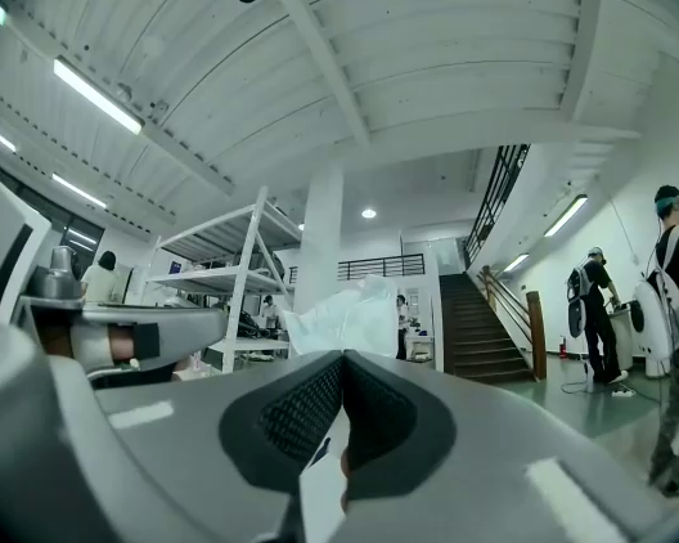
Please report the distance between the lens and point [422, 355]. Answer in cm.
about 274 cm
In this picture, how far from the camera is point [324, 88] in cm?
about 120 cm
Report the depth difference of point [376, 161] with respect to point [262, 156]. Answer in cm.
about -27 cm
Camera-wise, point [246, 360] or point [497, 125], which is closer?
point [497, 125]
